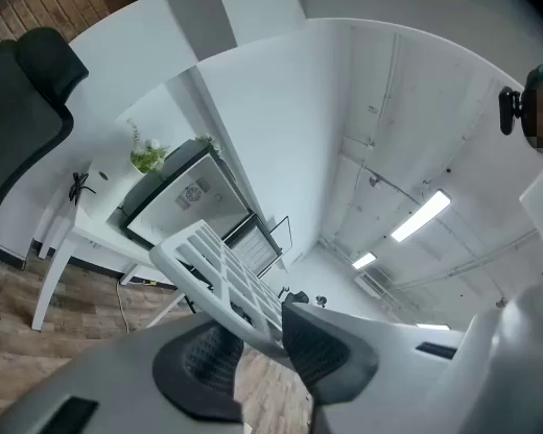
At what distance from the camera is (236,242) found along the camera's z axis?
0.758 m

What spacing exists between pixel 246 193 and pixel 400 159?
6.218ft

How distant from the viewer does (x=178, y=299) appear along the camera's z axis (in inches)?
33.10

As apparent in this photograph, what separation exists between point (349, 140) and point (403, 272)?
2869 mm

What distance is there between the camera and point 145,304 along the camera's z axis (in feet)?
3.442

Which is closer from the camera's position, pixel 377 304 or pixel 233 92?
pixel 233 92

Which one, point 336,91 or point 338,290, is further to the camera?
point 338,290

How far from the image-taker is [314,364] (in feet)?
0.215

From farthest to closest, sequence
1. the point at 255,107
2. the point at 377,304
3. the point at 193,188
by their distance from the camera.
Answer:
the point at 377,304, the point at 255,107, the point at 193,188

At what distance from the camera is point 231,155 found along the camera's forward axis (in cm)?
111.4

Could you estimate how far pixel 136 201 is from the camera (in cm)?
47.5

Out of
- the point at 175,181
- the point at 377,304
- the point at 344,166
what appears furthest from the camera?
the point at 377,304

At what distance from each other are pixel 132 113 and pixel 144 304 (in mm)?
1482

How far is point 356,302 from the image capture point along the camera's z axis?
3680 millimetres

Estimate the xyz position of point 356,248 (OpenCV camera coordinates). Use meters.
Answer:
(2.072, 0.749, 3.546)

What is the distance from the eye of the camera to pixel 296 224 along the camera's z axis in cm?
246.5

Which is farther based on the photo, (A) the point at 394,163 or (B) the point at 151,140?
(A) the point at 394,163

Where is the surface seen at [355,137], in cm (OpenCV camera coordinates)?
(114.4, -109.2, 191.4)

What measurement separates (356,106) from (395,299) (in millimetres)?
4119

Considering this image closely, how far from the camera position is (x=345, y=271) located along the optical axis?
13.720 feet

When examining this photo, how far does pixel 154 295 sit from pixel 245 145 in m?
1.641

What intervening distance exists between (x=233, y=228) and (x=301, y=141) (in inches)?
44.25

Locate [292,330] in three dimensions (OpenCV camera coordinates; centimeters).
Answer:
(1.5, 7.2, 8.6)
